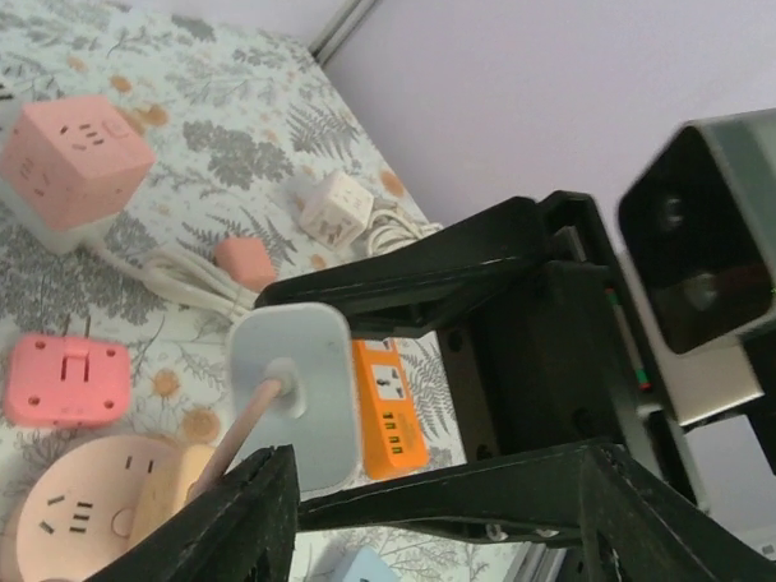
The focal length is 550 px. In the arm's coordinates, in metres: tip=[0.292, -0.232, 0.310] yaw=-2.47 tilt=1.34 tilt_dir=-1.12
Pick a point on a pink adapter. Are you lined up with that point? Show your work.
Pink adapter: pixel (68, 377)
Spot straight below the gripper: (317, 535)
Offset right in the picture ≈ -0.040 m
Offset up in the picture ≈ 0.154 m
Picture right, in the arm's axes = (cos(yaw), sin(yaw)) = (cos(-2.47), sin(-2.47)) = (-0.783, -0.622)
Picture up, in the arm's axes = (-sin(yaw), cos(yaw)) = (0.622, -0.783)
Move = offset right * picture right + offset up * picture up = -0.040 * (-0.783, -0.622) + 0.154 * (0.622, -0.783) = (0.127, -0.096) m
Target = tip + move = (0.292, -0.232) + (0.127, -0.096) = (0.419, -0.328) m
Length of the move = sqrt(0.127^2 + (-0.096)^2) = 0.159 m
Lined up (within 0.02 m)? 0.159 >= 0.02, so no
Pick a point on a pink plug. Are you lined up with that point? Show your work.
Pink plug: pixel (75, 160)
Spot straight below the gripper: (317, 535)
Offset right in the picture ≈ -0.101 m
Offset up in the picture ≈ 0.244 m
Picture right, in the arm's axes = (cos(yaw), sin(yaw)) = (cos(-2.47), sin(-2.47)) = (-0.783, -0.622)
Picture up, in the arm's axes = (-sin(yaw), cos(yaw)) = (0.622, -0.783)
Move = offset right * picture right + offset up * picture up = -0.101 * (-0.783, -0.622) + 0.244 * (0.622, -0.783) = (0.231, -0.128) m
Target = tip + move = (0.292, -0.232) + (0.231, -0.128) = (0.523, -0.360) m
Length of the move = sqrt(0.231^2 + (-0.128)^2) = 0.264 m
Lined up (within 0.02 m)? 0.264 >= 0.02, so no
